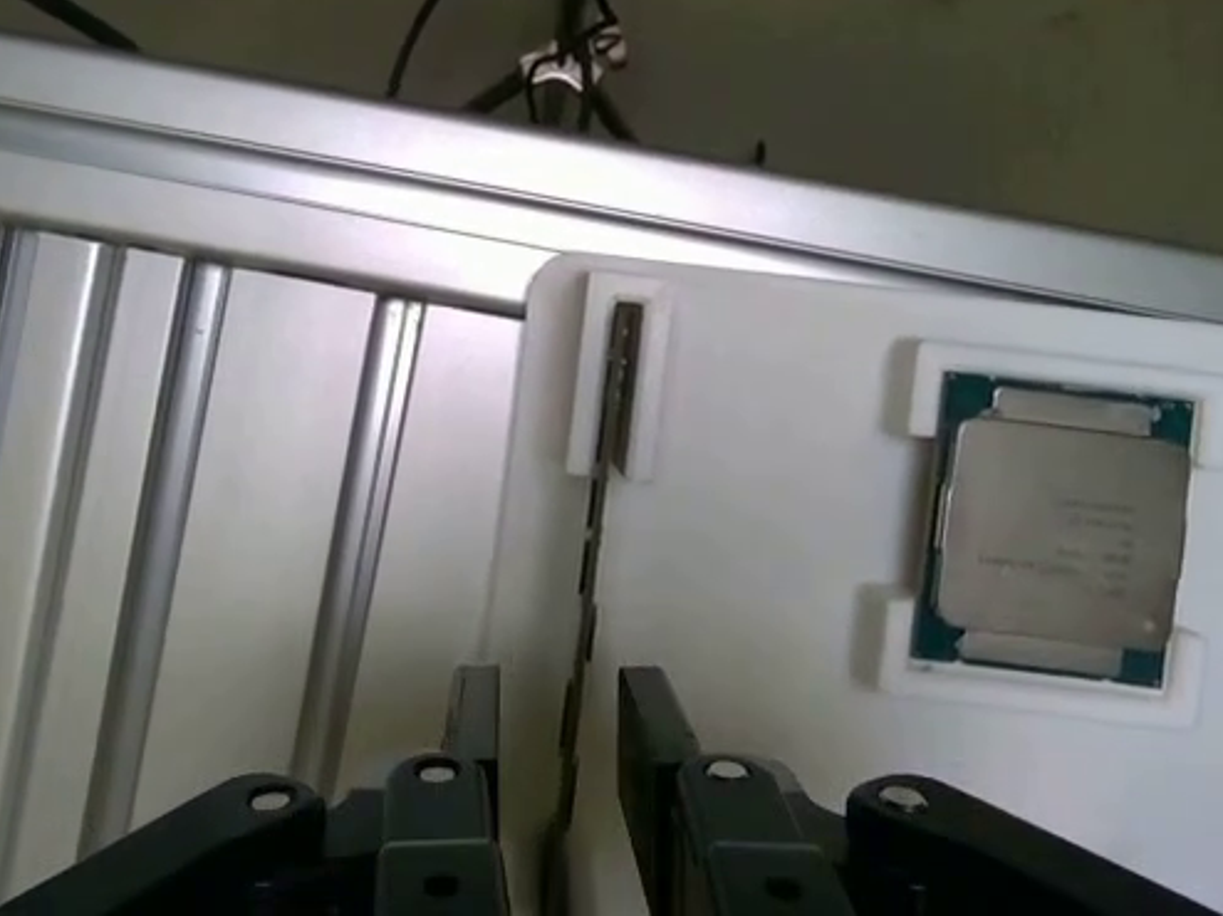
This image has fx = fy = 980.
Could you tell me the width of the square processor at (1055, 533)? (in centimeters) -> 4 cm
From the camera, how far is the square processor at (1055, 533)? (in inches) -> 7 in
